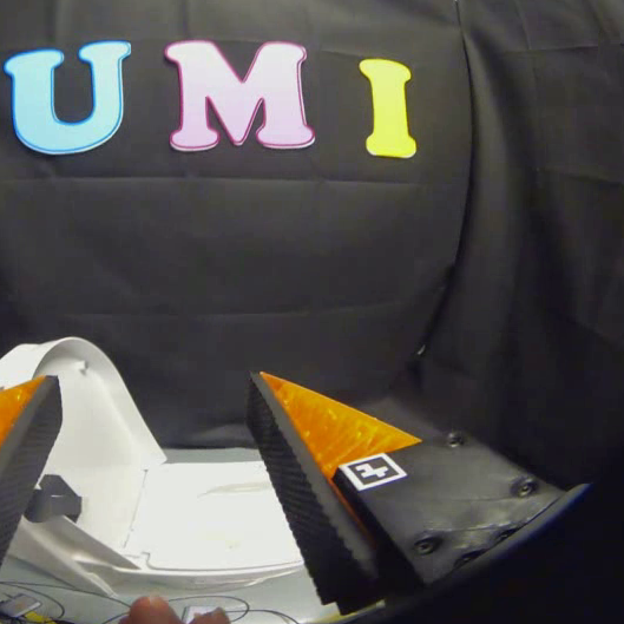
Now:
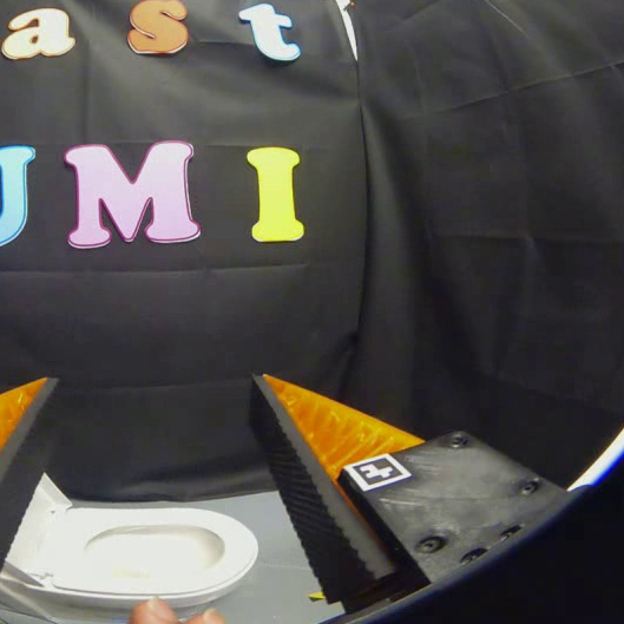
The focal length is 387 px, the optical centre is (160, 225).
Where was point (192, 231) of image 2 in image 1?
[306, 138]
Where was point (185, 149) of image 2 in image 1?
[297, 51]
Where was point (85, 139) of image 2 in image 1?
[188, 35]
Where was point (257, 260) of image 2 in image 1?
[370, 175]
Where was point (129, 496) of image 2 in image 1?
[207, 435]
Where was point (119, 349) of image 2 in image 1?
[223, 268]
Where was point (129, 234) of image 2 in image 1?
[238, 136]
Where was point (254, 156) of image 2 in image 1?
[366, 66]
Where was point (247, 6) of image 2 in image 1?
out of view
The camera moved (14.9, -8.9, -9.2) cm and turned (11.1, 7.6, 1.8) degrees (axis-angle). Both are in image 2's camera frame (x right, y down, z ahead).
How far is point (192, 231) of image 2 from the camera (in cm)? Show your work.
Match in image 1: (306, 138)
Lens distortion: too large to triangulate
Depth by eye ≈ 106.5 cm
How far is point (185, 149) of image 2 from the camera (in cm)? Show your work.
Match in image 1: (297, 51)
Lens distortion: too large to triangulate
Depth by eye ≈ 110.0 cm
